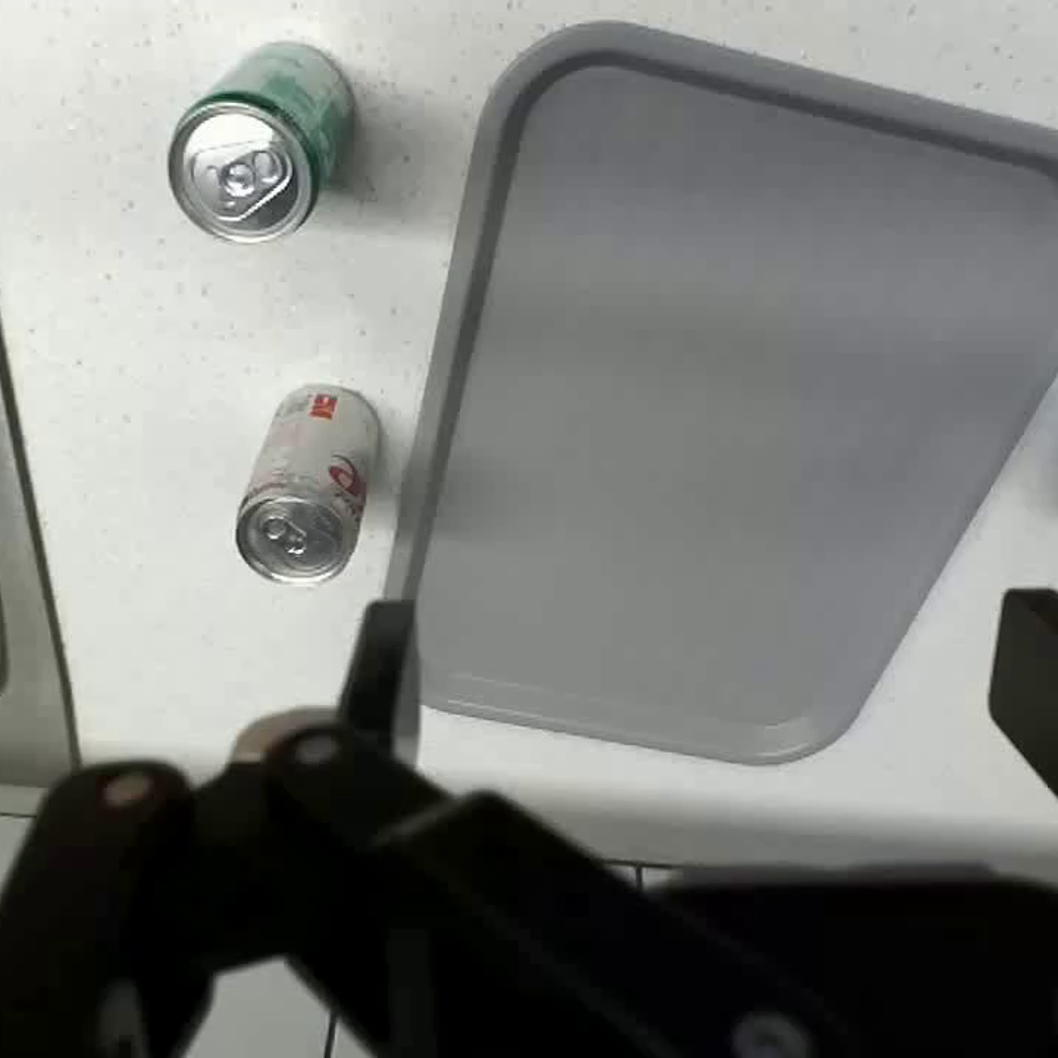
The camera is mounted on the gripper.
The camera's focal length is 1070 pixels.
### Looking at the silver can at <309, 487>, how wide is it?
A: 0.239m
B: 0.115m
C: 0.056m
C

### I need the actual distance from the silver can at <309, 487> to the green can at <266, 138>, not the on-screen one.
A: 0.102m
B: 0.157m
B

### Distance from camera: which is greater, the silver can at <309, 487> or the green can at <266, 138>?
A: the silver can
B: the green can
A

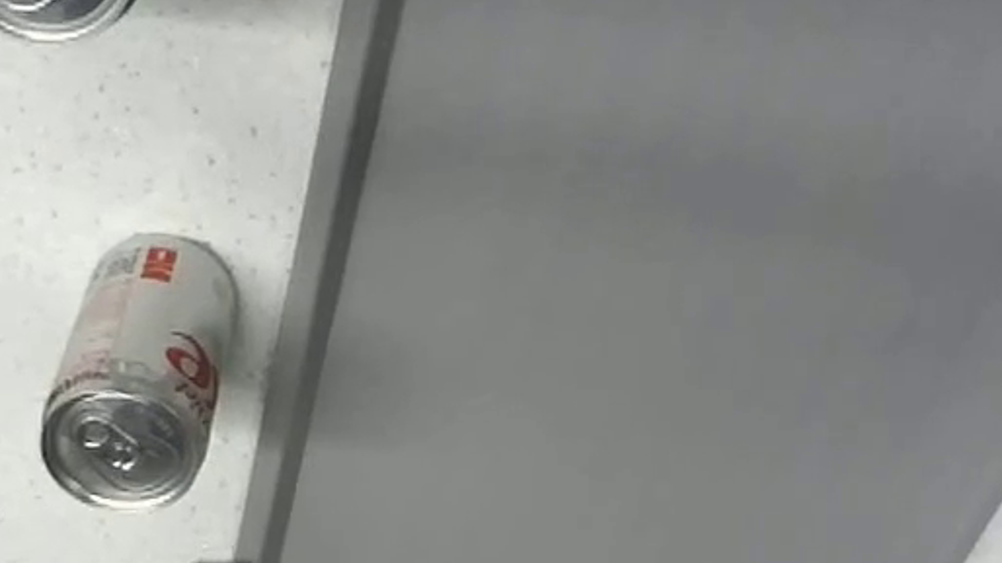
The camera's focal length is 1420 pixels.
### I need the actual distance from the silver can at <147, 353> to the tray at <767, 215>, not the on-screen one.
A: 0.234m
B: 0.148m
A

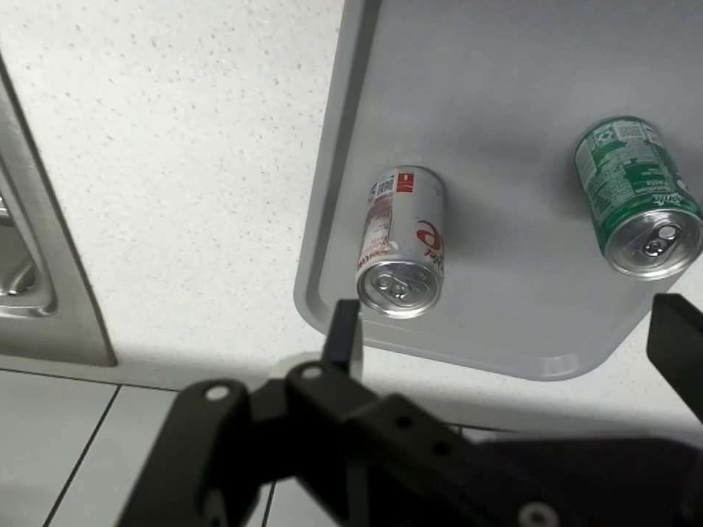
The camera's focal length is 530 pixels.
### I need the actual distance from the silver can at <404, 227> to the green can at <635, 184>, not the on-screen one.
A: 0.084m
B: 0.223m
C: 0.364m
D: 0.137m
D

